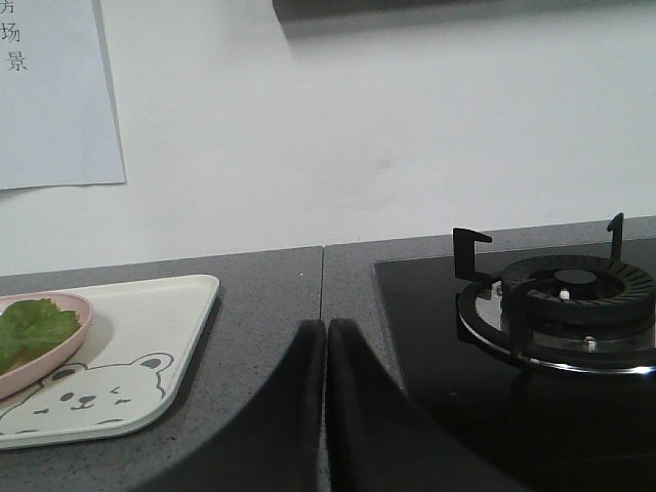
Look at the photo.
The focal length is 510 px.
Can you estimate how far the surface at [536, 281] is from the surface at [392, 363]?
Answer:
5.7 in
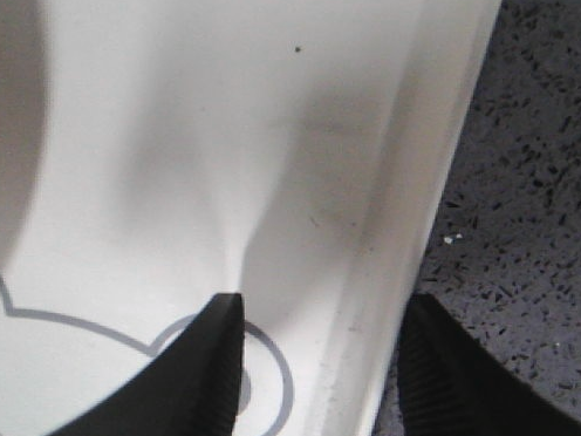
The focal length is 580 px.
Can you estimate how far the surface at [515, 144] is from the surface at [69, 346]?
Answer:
4.7 in
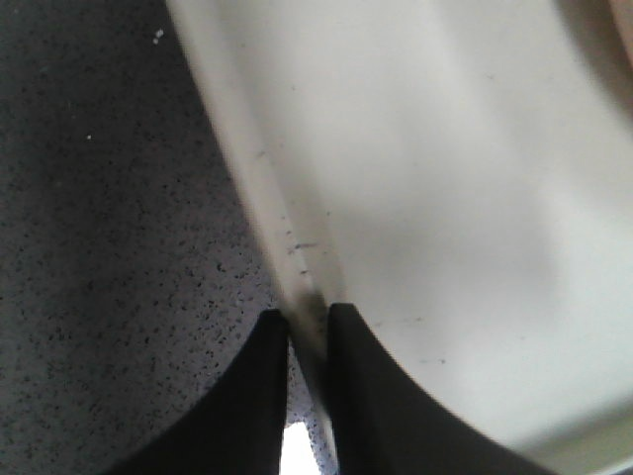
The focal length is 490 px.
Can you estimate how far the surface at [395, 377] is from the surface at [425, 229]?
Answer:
2.0 in
